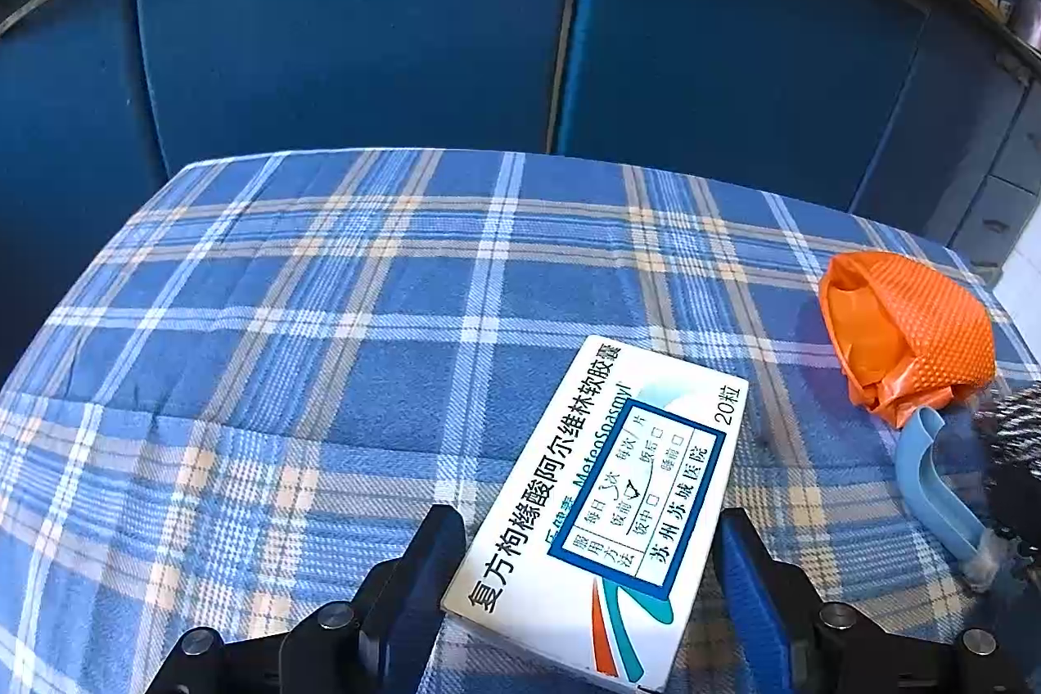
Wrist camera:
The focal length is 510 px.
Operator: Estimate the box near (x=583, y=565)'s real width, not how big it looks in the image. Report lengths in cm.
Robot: 4.9 cm.
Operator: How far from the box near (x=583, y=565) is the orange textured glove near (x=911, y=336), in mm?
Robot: 141 mm.
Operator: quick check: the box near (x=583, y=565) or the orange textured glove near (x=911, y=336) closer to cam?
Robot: The box.
